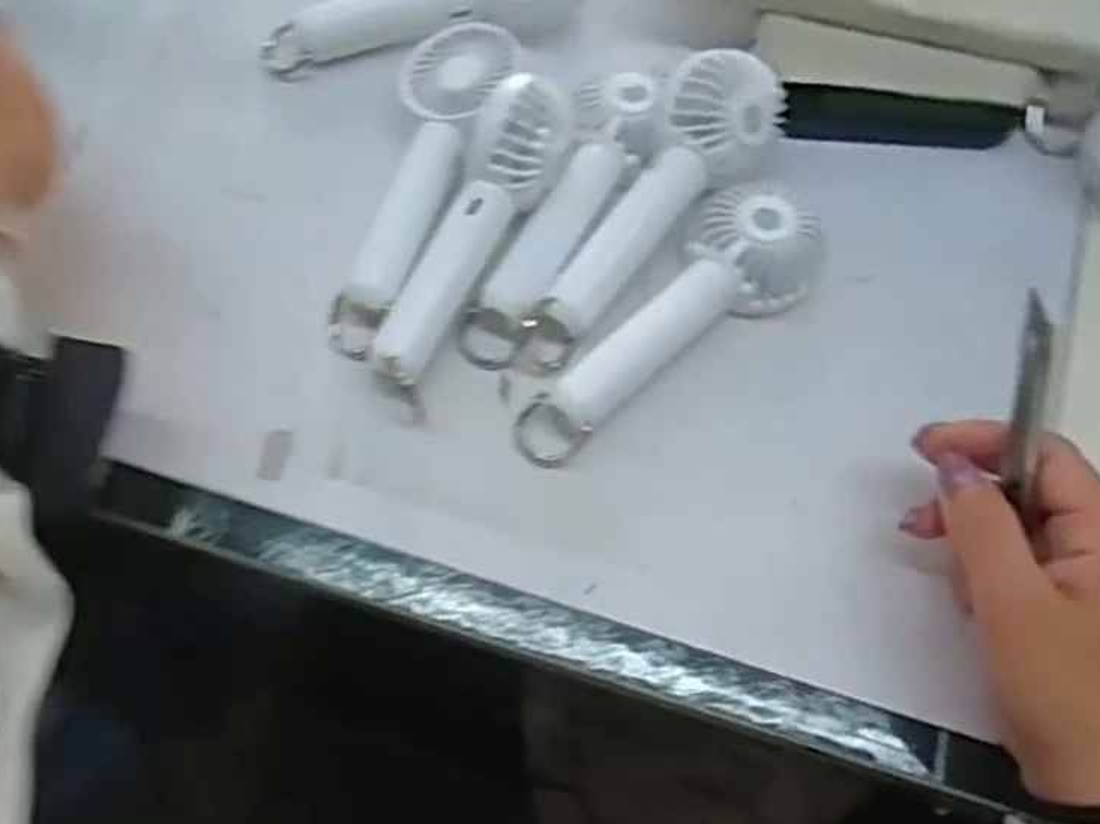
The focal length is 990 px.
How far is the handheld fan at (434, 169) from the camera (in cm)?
45.2
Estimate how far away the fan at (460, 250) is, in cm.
42.8
